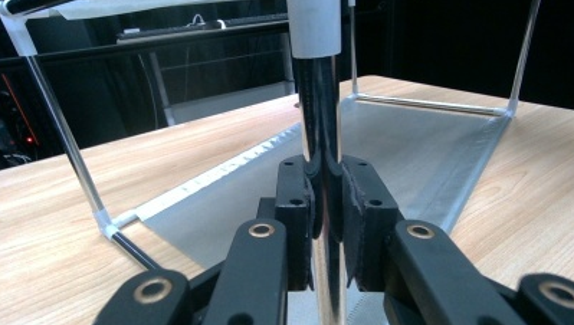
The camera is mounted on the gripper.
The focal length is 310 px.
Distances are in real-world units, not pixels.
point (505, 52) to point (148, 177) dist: 1250 millimeters
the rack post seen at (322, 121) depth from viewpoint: 87 millimeters
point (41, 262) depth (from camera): 274 millimeters
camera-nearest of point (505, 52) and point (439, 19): point (505, 52)
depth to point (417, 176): 335 millimeters
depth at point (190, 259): 259 millimeters
